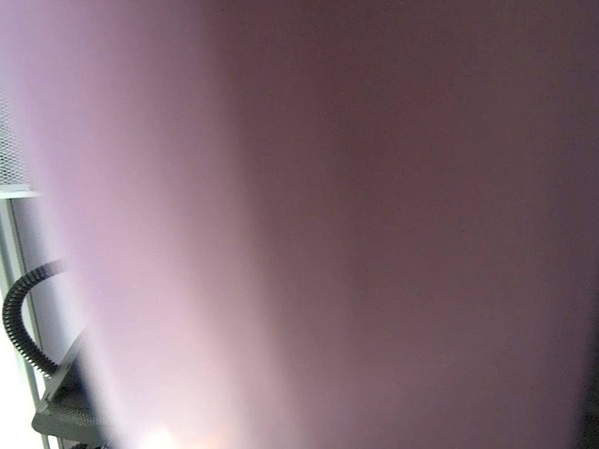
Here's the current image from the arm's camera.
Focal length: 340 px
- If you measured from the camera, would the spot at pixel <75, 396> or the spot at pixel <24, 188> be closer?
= spot at pixel <75, 396>
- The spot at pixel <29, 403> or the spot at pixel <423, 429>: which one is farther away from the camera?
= spot at pixel <29, 403>
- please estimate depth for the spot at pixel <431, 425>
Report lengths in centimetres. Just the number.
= 7.5
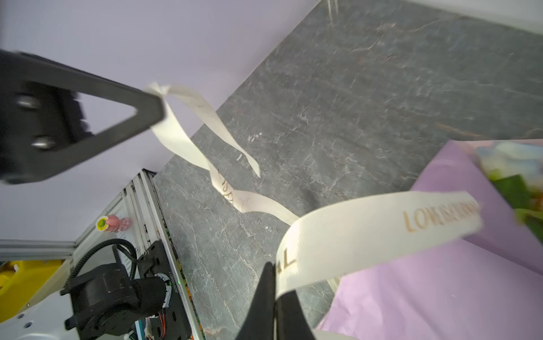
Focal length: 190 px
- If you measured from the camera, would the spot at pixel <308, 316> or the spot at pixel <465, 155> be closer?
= spot at pixel <465, 155>
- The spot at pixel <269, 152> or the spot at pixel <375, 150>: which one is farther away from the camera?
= spot at pixel <269, 152>
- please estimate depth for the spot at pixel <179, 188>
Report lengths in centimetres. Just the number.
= 47.2
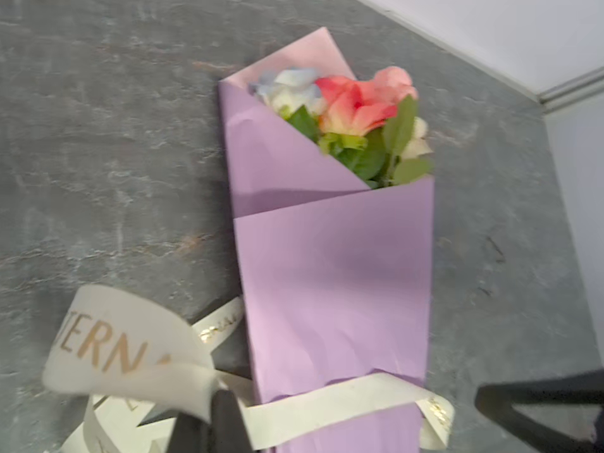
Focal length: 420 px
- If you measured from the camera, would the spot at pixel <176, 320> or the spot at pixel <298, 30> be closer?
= spot at pixel <176, 320>
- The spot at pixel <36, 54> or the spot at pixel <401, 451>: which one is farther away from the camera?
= spot at pixel <401, 451>
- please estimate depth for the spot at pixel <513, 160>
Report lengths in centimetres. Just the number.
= 76.1
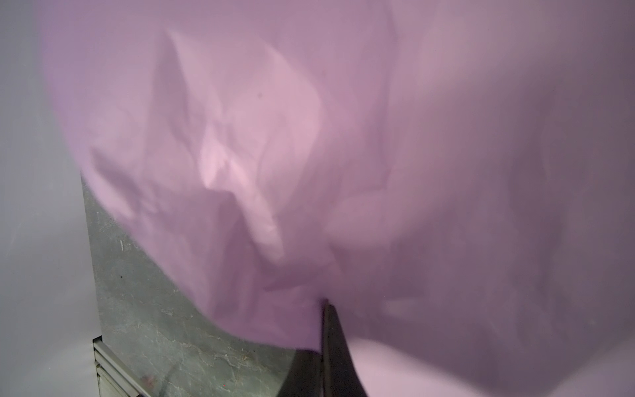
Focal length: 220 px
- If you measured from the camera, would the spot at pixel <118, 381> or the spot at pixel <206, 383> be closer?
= spot at pixel <206, 383>
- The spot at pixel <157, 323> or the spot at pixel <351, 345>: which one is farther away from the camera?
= spot at pixel <157, 323>
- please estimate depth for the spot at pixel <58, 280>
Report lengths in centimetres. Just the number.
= 43.9
